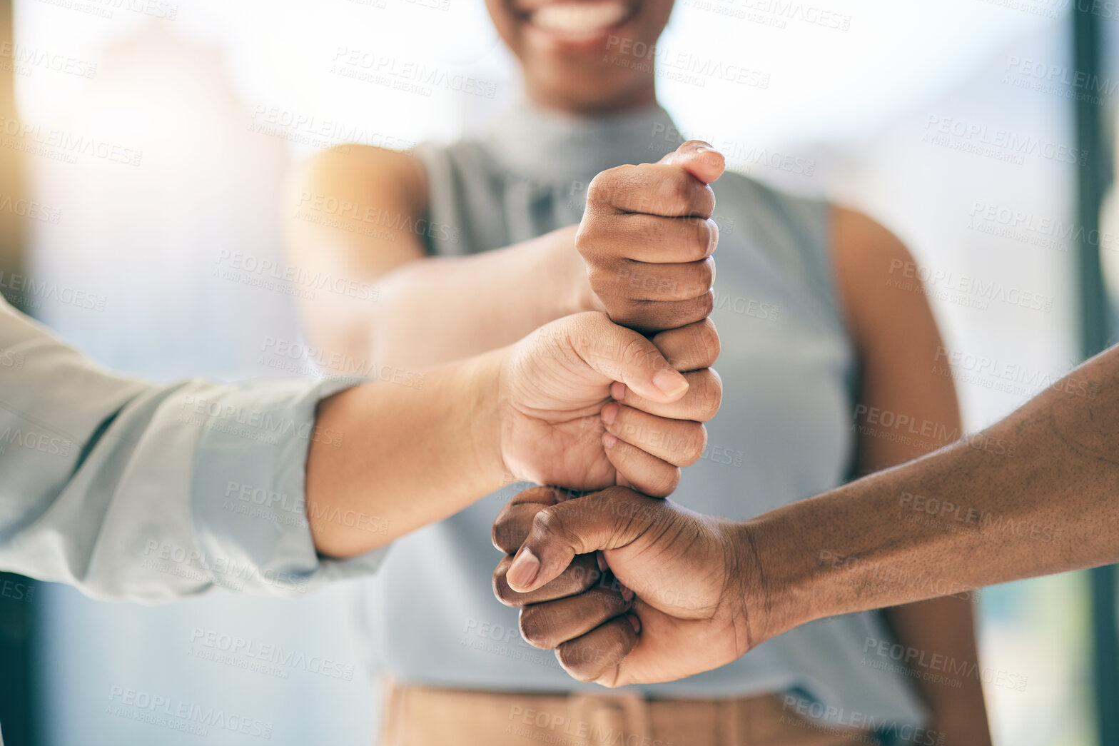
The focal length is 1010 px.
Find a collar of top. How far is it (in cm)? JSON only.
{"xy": [577, 141], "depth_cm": 85.3}
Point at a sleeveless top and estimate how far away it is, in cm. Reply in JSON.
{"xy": [743, 436], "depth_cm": 79.4}
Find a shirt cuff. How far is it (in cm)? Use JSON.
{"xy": [266, 488], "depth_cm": 61.5}
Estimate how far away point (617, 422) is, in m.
0.643
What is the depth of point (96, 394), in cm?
61.1
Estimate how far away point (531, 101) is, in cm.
86.4
